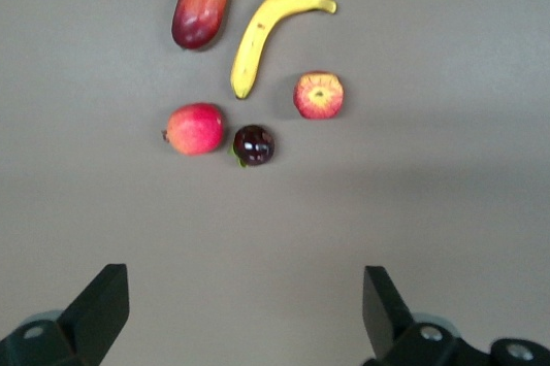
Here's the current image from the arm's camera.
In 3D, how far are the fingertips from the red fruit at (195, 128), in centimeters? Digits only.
39.9
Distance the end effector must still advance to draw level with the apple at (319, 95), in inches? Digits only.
15.0
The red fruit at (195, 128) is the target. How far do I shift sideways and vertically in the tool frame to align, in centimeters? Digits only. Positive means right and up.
[-9.3, 3.8]
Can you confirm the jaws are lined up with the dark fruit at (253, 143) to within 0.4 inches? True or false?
false
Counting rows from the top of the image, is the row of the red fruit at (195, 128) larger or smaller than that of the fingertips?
smaller
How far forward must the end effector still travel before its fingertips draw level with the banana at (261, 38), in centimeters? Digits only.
40.9
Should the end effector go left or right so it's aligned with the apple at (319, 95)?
right
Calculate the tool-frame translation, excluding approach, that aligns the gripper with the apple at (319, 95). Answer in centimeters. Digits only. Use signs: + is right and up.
[7.5, 8.3]
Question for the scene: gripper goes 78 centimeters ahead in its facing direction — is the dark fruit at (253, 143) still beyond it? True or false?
false
